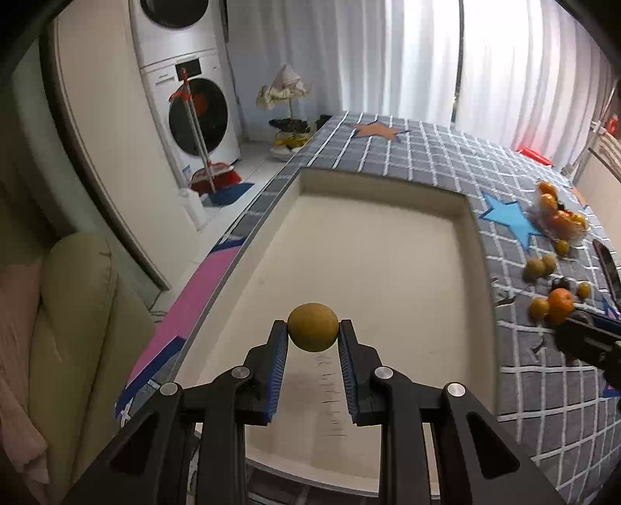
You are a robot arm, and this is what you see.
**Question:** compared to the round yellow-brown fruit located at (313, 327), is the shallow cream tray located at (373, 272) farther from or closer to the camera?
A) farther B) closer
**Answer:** A

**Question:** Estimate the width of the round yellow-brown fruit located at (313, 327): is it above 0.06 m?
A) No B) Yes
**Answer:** A

